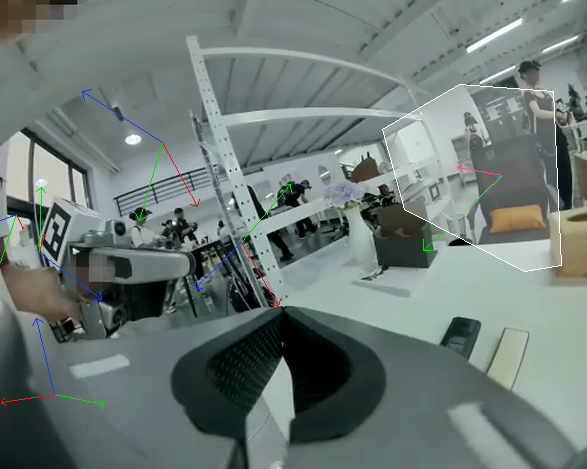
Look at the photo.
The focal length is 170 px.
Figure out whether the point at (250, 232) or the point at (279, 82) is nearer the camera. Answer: the point at (250, 232)
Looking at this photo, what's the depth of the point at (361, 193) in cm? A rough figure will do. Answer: about 52 cm
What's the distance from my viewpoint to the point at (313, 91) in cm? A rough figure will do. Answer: about 116 cm
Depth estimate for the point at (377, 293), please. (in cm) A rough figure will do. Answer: about 41 cm
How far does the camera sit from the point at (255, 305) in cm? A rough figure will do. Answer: about 128 cm
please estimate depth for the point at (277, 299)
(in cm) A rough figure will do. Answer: about 61 cm
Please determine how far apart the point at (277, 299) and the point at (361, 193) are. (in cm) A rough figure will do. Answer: about 46 cm
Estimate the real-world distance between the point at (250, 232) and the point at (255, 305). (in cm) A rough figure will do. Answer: about 91 cm
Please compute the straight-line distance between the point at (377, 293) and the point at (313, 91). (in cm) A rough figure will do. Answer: about 150 cm
